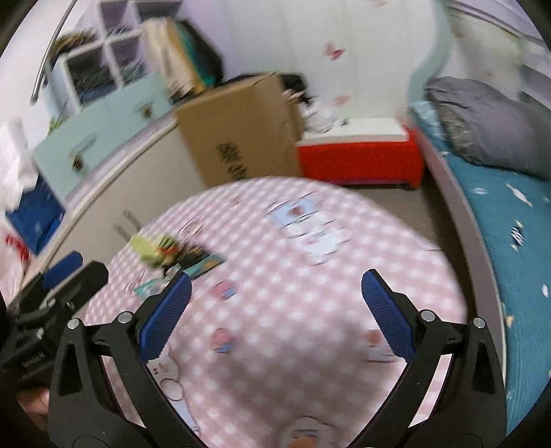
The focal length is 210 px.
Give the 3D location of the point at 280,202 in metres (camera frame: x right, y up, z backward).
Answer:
(0.006, 0.016, -0.336)

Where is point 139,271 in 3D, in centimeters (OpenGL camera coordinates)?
(-23.7, -10.2, -30.0)

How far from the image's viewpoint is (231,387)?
15.2cm

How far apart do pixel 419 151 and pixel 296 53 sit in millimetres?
989

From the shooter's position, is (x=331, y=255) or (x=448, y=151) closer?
(x=331, y=255)

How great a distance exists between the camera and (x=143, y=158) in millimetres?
728

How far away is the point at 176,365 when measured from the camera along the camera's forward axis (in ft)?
0.575

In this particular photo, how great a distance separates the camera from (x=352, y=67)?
3.500ft

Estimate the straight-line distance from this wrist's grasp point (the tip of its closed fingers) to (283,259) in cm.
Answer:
13.0

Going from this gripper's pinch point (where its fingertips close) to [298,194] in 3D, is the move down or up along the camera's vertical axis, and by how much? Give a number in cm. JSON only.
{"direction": "up", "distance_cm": 6.6}

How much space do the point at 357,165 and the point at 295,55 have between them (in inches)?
32.30

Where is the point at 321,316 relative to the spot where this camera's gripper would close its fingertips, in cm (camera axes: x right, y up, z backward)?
(4.3, -6.8, -6.3)

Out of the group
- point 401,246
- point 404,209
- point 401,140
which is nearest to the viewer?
point 401,246

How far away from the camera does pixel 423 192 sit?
1164mm

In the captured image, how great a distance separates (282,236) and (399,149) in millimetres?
1092

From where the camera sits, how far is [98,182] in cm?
61.2

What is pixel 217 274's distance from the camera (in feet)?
0.864

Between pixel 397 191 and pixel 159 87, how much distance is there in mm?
1532

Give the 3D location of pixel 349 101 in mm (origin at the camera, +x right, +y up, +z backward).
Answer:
(490, 752, -1239)

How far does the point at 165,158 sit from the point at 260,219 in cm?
75.1

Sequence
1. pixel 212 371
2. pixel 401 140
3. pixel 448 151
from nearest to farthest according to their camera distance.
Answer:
pixel 212 371 → pixel 448 151 → pixel 401 140

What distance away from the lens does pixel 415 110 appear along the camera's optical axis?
1.054m

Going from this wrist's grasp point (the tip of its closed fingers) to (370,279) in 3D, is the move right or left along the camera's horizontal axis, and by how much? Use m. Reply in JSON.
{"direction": "right", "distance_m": 0.048}

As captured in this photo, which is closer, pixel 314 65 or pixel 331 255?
pixel 331 255

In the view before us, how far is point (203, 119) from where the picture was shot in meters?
0.818

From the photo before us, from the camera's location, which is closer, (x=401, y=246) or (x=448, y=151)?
(x=401, y=246)

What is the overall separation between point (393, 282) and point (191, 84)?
3.848ft
